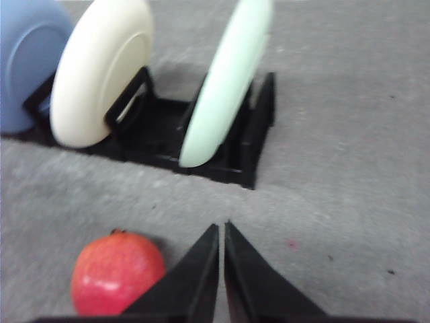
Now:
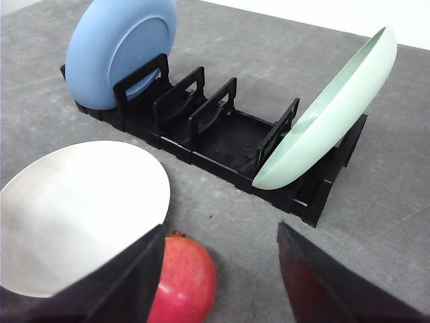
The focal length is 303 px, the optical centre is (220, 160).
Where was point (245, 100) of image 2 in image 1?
[169, 87]
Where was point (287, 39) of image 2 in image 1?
[199, 17]
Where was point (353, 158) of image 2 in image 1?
[278, 117]
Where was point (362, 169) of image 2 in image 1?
[288, 125]
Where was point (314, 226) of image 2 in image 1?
[252, 188]
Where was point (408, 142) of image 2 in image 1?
[325, 89]
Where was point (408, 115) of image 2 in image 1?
[322, 64]
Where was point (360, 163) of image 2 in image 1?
[285, 120]
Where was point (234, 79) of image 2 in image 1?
[146, 67]
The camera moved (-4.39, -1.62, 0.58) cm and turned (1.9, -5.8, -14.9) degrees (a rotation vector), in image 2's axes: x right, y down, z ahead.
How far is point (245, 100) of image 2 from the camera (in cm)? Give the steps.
Match in image 1: (169, 87)
Lens distortion: small
Corrected for the turn = (169, 87) rotated by (-1.9, 5.8, 14.9) degrees = (219, 92)
Parallax in x = 219 − 245 = -26 px
Pixels from centre = 219 − 220 = -1 px
Depth = (focal length × move right − pixels from centre × move ahead) / parallax = (303 × (-4.39) − (-1) × 0.58) / (-26) = (-1330.17 − (-0.58)) / (-26) = -1329.59 / (-26) = 51.1 cm
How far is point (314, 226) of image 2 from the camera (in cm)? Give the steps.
Match in image 1: (252, 188)
Lens distortion: small
Corrected for the turn = (252, 188) rotated by (-1.9, 5.8, 14.9) degrees = (273, 210)
Parallax in x = 273 − 314 = -41 px
Pixels from centre = 273 − 220 = 53 px
Depth = (focal length × move right − pixels from centre × move ahead) / parallax = (303 × (-4.39) − 53 × 0.58) / (-41) = (-1330.17 − 30.74) / (-41) = -1360.91 / (-41) = 33.2 cm
